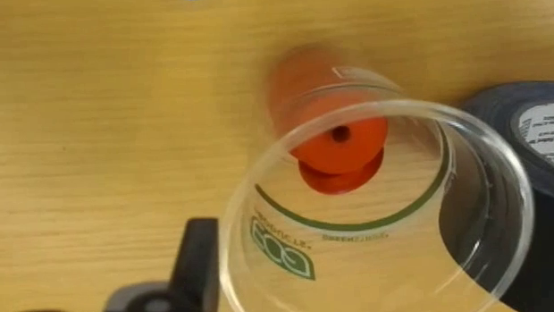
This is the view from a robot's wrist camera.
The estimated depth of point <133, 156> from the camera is 11.4 inches.
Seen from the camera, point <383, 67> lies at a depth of 11.2 inches.
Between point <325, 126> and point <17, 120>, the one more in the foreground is point <325, 126>.
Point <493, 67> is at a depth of 11.4 inches.
